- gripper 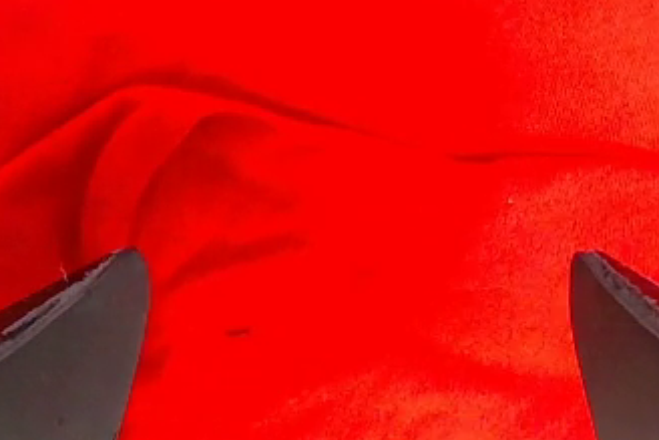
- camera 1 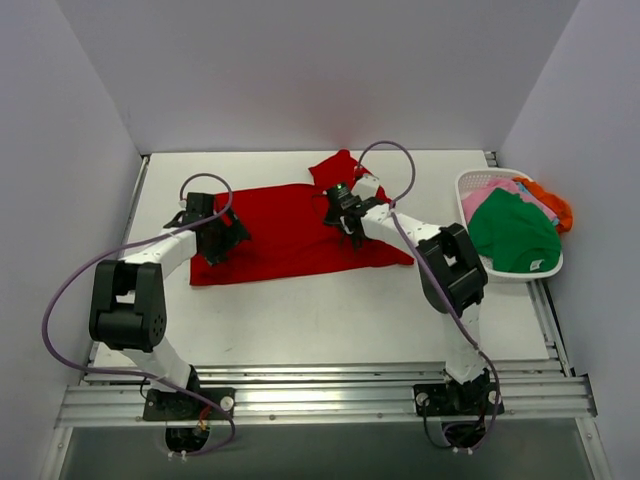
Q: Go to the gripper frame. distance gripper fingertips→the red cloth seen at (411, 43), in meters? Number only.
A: 0.054
